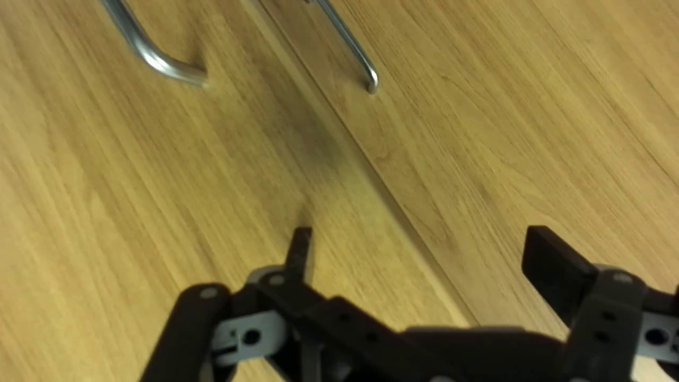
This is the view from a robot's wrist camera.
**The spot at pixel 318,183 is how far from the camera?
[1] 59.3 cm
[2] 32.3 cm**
2

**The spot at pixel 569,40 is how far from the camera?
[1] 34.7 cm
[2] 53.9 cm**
1

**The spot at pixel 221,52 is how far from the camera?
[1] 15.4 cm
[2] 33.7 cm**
2

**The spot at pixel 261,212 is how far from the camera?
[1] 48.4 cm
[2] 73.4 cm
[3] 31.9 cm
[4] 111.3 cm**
3

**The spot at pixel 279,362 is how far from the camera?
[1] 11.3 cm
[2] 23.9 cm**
1

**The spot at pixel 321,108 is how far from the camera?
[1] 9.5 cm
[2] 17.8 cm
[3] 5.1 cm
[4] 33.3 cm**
4

